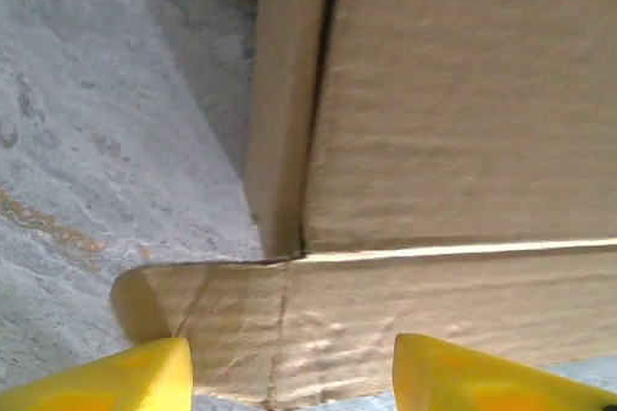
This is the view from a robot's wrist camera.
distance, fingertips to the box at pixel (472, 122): 0.06 m.
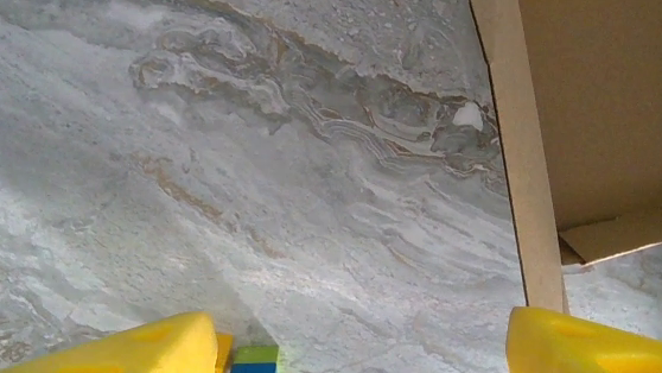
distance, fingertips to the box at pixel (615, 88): 0.30 m.
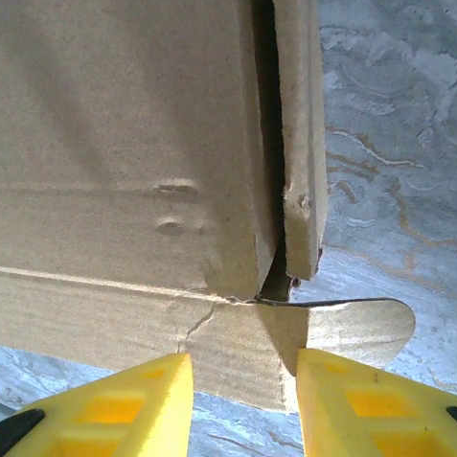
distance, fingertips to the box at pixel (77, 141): 0.07 m.
